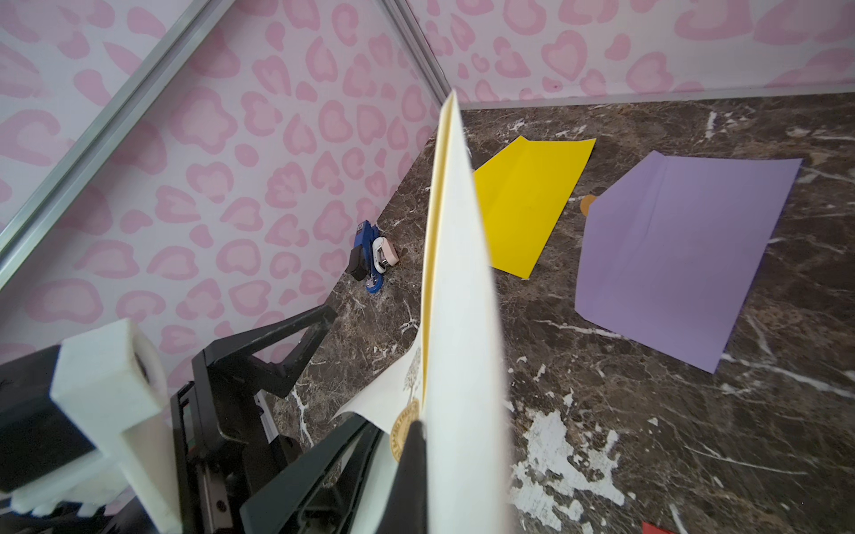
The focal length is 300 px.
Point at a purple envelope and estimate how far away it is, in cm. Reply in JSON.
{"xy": [681, 223], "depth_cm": 32.9}
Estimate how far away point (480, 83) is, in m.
0.621
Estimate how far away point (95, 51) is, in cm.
37.5
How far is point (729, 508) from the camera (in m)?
0.228
